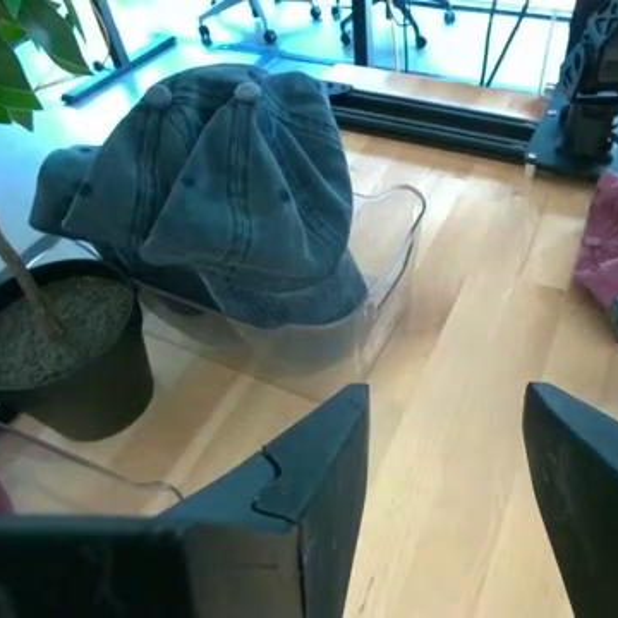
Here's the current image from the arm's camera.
If the items were numbered upward starting from the bottom of the picture, which of the grey top button at <246, 93> or the hat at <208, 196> gets the larger number? Answer: The grey top button.
Should an alarm that triggers when the hat is right of the gripper in the camera view stay silent? Answer: Yes.
